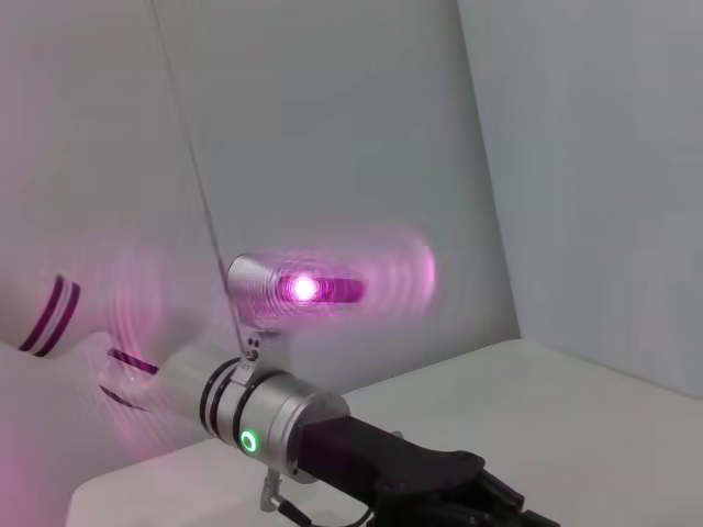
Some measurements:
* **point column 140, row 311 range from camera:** 76.8 centimetres
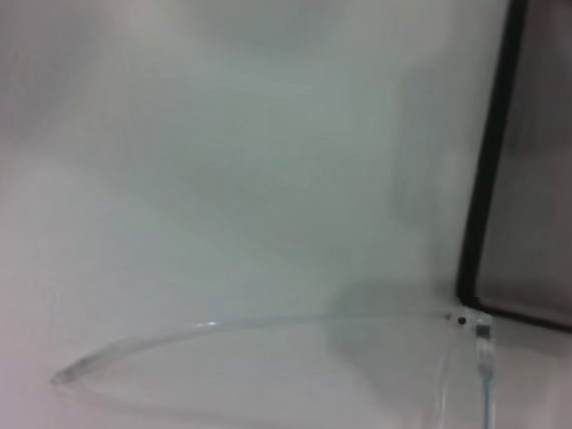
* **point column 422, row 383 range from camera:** 25.9 centimetres
